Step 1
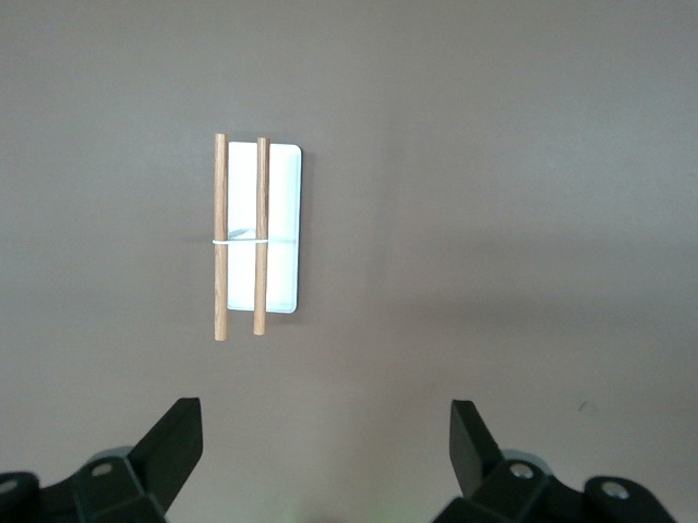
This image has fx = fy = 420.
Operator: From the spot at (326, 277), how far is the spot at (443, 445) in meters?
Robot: 0.320 meters
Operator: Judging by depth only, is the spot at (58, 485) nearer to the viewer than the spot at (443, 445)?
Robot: yes
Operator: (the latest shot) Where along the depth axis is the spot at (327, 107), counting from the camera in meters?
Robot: 0.576 meters
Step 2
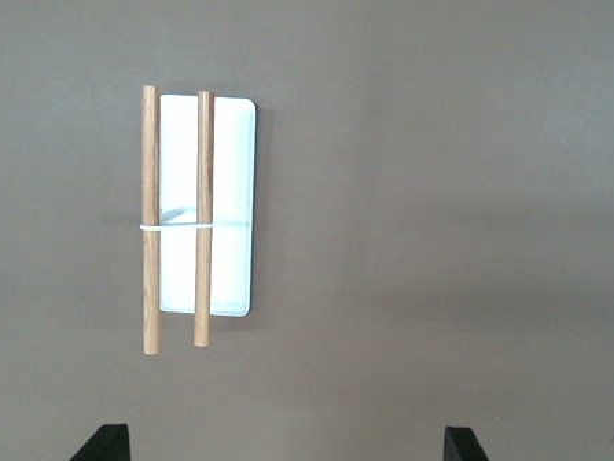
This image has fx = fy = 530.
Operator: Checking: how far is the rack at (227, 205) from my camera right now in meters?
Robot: 0.585 meters
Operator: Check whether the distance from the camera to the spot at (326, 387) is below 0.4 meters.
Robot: no
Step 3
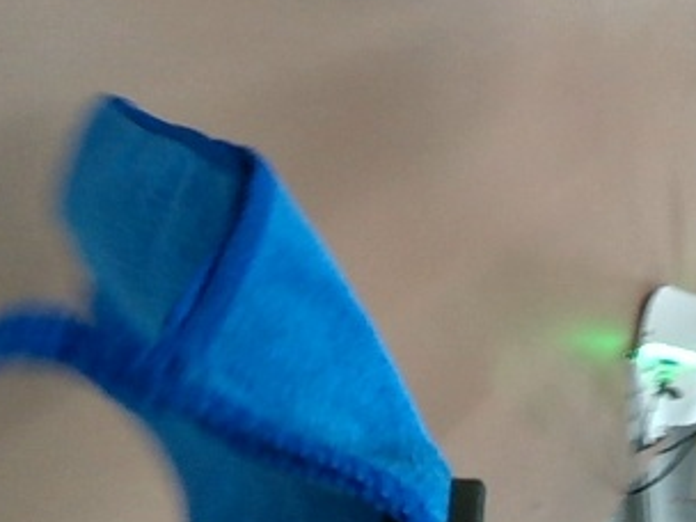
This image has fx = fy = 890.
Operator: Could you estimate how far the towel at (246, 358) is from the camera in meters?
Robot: 0.213 meters
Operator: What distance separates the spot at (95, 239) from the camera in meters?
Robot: 0.300 meters
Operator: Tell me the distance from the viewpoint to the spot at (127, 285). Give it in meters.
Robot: 0.264 meters
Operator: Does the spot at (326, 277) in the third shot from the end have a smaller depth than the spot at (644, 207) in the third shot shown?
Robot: yes
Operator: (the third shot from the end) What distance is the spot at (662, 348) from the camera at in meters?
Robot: 0.620 meters
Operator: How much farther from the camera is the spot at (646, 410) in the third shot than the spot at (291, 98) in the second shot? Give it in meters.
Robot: 0.643 meters
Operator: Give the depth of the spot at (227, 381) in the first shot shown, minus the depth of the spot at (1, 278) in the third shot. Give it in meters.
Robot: 0.144 meters
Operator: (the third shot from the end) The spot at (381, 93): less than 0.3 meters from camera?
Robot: no
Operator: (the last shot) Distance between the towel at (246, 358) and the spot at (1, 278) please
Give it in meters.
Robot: 0.331 meters
